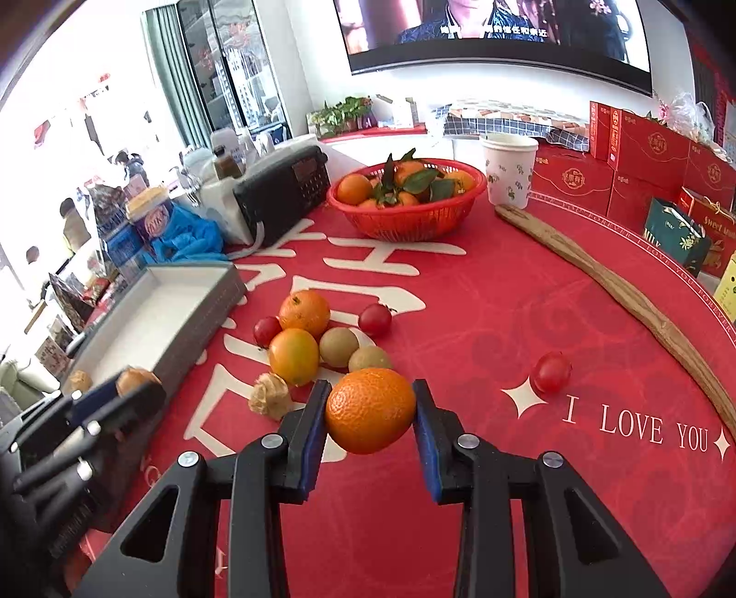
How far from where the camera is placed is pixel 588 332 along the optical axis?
160mm

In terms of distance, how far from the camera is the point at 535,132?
0.976 meters

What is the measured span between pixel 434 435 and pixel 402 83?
1944mm

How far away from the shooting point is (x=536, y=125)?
37.38 inches

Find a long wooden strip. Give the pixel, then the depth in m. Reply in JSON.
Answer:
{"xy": [611, 280], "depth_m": 0.176}

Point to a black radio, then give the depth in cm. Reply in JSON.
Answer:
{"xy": [285, 193], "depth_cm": 32.4}

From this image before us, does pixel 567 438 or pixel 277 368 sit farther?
pixel 277 368

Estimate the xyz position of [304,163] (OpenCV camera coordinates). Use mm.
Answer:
(-90, -205, 339)

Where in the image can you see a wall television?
(496, 32)

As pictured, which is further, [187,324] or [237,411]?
[187,324]

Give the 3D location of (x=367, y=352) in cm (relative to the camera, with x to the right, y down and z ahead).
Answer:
(-0.2, 2.1, 16.1)

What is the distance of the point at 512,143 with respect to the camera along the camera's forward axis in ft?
0.840

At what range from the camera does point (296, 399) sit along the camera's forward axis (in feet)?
0.572

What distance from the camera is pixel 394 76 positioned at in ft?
4.303

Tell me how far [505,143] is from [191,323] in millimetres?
376

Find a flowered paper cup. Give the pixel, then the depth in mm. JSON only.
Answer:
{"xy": [508, 169], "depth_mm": 257}

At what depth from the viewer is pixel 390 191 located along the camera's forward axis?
256 millimetres

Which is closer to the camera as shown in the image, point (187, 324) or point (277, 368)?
point (277, 368)

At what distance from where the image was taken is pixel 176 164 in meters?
0.269

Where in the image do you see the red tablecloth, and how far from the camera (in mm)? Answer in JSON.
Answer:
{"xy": [459, 321], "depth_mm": 193}

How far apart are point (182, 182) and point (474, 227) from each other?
0.388m

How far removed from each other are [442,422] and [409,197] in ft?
0.676
